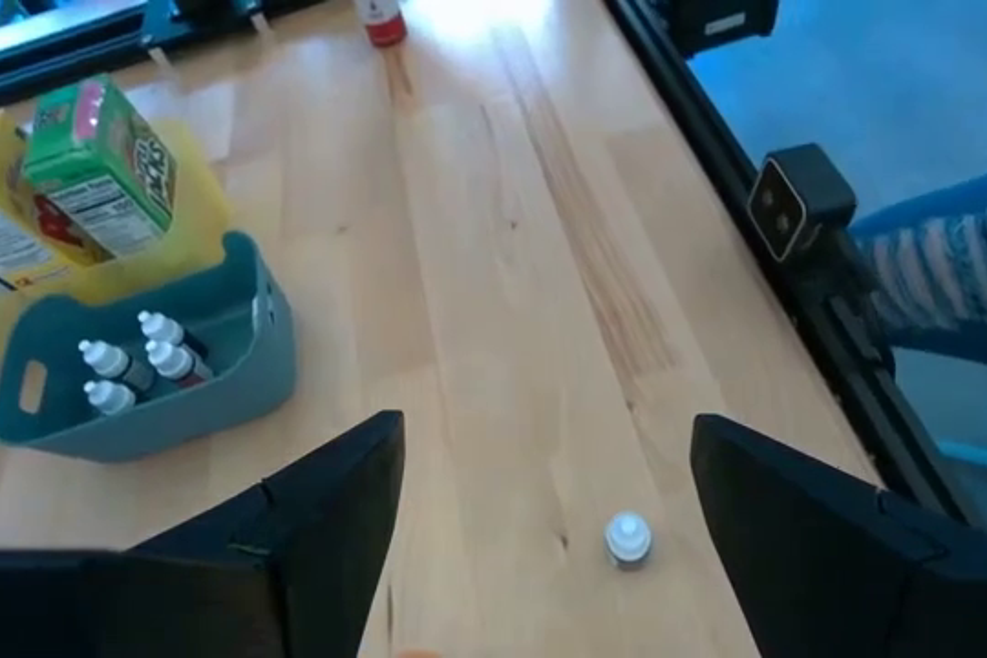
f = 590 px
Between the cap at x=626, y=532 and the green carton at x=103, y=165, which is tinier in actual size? the cap
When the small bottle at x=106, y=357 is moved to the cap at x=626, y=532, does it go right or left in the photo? right
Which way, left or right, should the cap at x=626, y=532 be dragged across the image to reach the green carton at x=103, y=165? left
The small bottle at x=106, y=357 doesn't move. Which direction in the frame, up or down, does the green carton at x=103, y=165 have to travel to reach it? down
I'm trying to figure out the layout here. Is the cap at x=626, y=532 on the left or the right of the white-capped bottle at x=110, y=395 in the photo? right
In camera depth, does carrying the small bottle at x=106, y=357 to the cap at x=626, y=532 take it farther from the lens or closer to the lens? closer
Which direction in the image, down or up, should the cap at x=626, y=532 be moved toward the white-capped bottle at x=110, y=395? up
